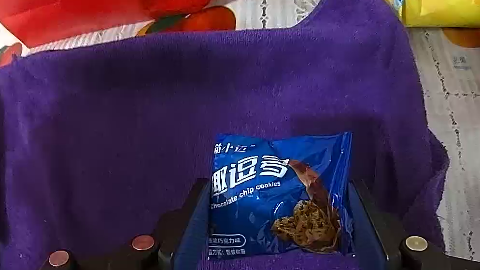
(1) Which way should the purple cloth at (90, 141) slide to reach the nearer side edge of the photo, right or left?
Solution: Left
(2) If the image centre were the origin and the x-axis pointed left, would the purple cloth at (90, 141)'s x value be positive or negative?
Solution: Positive
